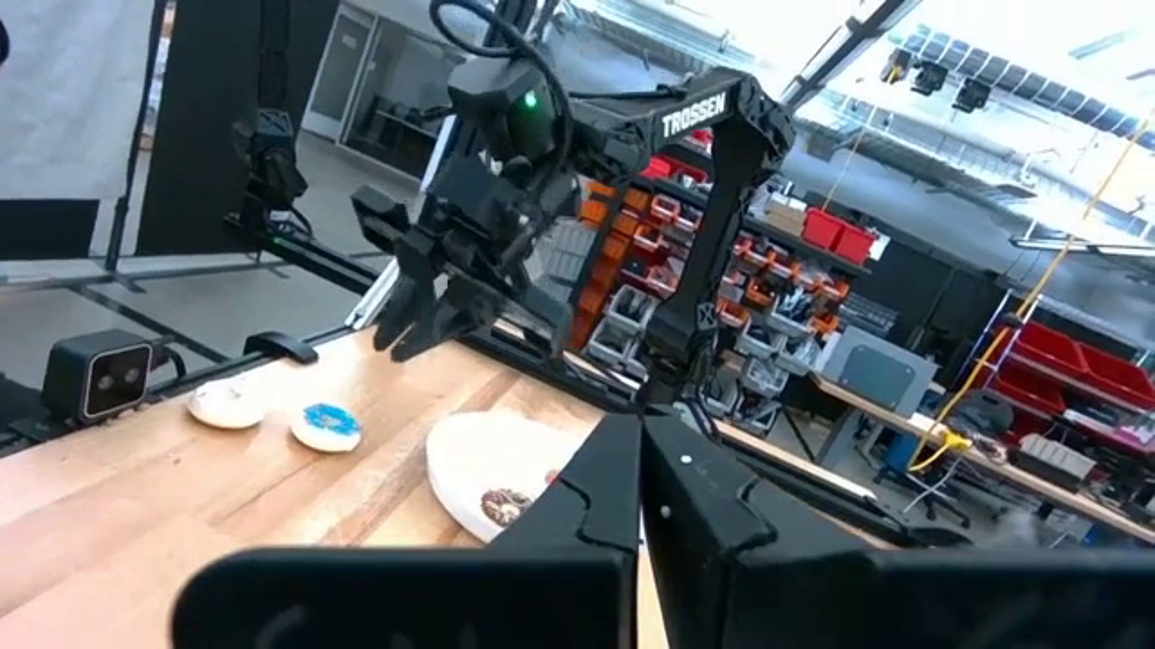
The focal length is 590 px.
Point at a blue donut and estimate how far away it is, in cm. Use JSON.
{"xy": [327, 417], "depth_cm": 44.5}
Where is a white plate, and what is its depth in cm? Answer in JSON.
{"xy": [491, 449], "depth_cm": 51.2}
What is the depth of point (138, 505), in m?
0.315
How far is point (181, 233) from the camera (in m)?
2.528
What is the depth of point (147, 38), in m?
2.041
